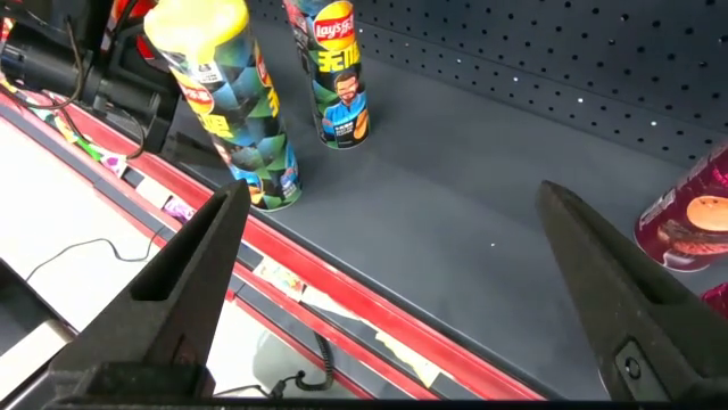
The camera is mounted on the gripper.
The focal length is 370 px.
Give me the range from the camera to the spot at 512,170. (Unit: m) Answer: About 0.41 m.
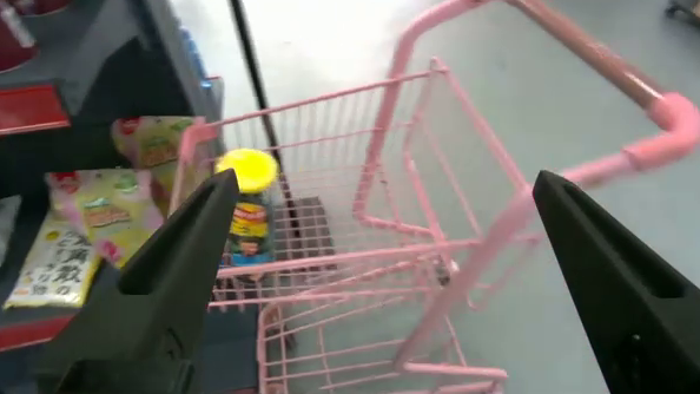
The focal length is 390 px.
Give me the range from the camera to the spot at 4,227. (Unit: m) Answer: About 0.77 m.
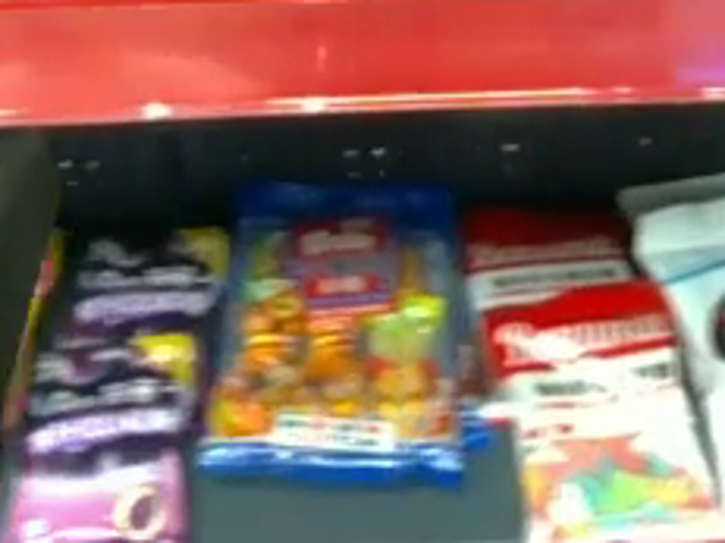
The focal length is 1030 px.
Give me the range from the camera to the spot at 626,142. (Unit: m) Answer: About 0.76 m.
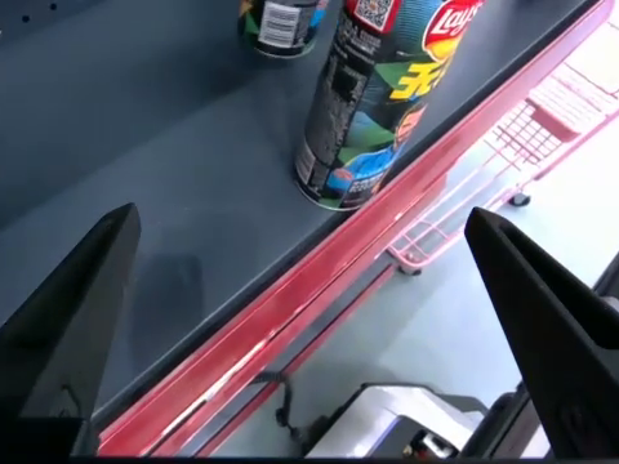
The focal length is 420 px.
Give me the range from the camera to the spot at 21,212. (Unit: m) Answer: About 0.27 m.
